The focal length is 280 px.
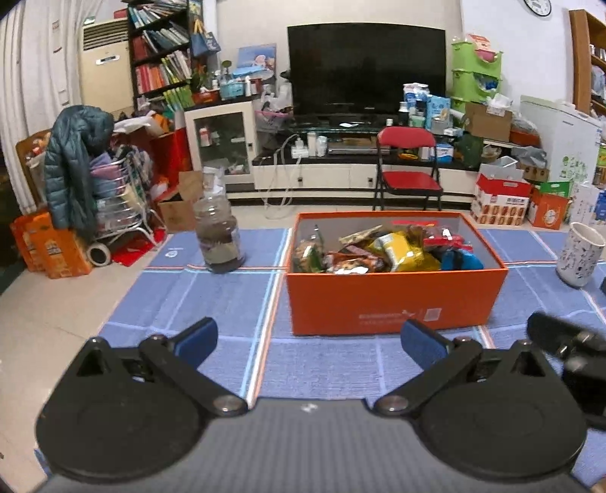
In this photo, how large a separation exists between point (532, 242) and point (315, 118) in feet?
4.904

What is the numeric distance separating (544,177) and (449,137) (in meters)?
0.723

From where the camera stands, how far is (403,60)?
140.4cm

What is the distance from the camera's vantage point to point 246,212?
65.68 inches

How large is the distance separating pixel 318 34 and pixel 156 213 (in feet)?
4.878

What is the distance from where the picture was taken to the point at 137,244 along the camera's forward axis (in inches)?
54.15

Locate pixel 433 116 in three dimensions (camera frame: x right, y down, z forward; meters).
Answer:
(0.705, -0.788, 1.409)

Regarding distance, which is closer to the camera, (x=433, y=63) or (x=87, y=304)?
(x=87, y=304)

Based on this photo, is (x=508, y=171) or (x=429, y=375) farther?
(x=508, y=171)

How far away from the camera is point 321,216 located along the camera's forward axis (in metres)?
0.456

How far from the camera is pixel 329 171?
156.0cm

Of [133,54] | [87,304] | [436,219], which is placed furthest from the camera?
[133,54]

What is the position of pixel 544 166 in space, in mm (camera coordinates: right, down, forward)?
(1484, -546, 1292)

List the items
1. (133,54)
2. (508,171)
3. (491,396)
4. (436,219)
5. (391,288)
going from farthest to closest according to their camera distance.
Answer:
(133,54), (508,171), (436,219), (391,288), (491,396)

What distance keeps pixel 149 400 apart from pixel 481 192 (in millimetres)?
1721

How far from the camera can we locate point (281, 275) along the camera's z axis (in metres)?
0.490

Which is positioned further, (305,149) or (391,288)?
(305,149)

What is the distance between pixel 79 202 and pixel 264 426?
1495 millimetres

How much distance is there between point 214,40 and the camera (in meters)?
1.583

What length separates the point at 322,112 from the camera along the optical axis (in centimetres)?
168.7

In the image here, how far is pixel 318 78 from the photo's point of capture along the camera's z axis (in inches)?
61.66

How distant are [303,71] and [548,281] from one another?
68.73 inches

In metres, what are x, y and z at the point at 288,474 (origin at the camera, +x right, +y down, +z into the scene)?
(-0.004, 0.040, 0.039)
